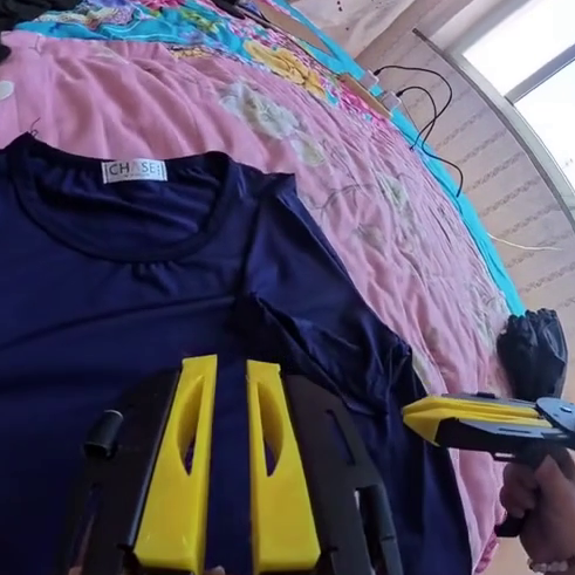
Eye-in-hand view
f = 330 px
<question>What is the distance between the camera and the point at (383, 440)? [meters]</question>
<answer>0.275 meters.</answer>
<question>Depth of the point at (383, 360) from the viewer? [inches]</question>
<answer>12.5 inches.</answer>
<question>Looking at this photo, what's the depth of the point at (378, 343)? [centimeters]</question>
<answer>32.5 centimeters.</answer>
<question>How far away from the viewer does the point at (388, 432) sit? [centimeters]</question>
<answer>28.2 centimeters.</answer>
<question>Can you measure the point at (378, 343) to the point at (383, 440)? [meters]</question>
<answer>0.096 meters.</answer>
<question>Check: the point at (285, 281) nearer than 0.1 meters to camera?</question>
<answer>Nope.</answer>
